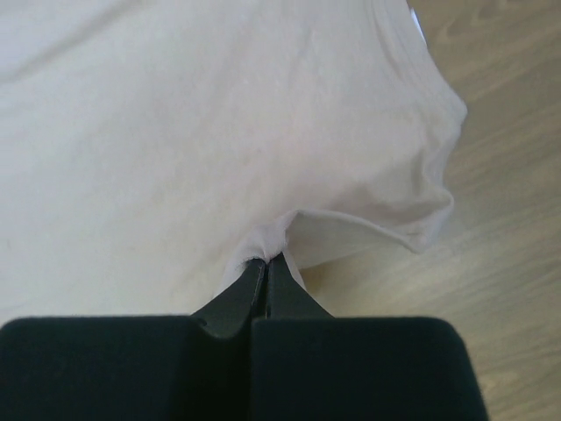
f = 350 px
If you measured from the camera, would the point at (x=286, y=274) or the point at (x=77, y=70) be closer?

The point at (x=286, y=274).

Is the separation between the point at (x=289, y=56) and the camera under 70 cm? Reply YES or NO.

YES.

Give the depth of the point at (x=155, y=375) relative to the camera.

3.1 cm.

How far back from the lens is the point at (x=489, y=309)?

29.6 cm.

